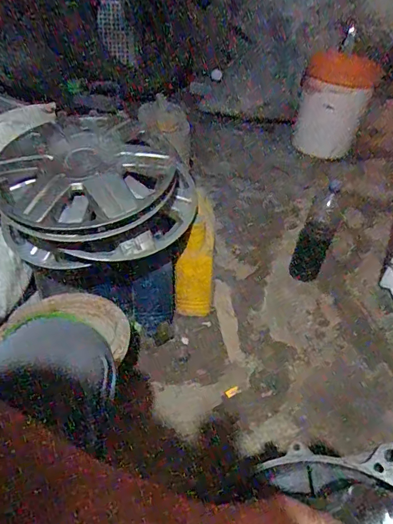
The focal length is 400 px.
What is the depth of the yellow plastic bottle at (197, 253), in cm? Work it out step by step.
Opposite edges: (197, 188), (192, 316)
True span ≈ 30.9 cm
Span in pixels = √((197 - 192)² + (316 - 188)²) = 128 px
Depth = focal length × true span / span in pixels = 400 × 30.9 / 128 = 96.6 cm
